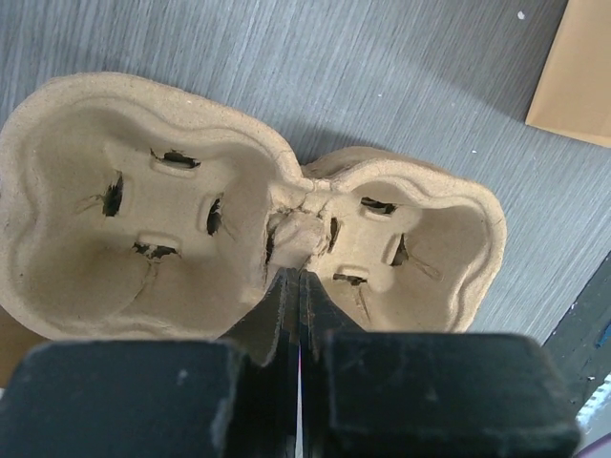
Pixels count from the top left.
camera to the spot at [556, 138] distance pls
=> 10.1 inches
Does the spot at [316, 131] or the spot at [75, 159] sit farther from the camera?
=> The spot at [316, 131]
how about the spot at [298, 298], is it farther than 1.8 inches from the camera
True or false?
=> True
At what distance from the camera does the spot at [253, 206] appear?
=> 6.4 inches
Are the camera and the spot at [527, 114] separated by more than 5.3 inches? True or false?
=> True
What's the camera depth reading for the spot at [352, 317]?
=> 7.8 inches
